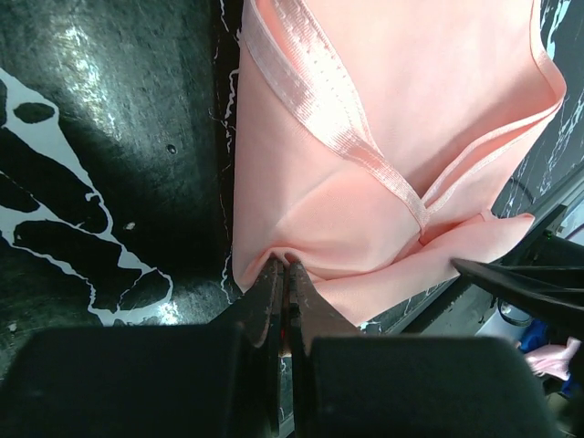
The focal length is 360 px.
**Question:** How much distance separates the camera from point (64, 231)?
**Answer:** 9.4 centimetres

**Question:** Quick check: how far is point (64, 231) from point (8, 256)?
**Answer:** 1.3 centimetres

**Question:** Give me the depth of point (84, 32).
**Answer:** 8.0 centimetres

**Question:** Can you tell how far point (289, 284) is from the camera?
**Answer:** 12.1 centimetres

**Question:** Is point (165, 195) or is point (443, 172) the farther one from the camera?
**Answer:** point (443, 172)

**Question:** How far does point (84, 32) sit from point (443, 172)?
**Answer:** 18.6 centimetres

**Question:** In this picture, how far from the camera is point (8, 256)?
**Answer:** 8.8 centimetres

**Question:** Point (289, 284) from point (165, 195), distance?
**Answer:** 4.9 centimetres

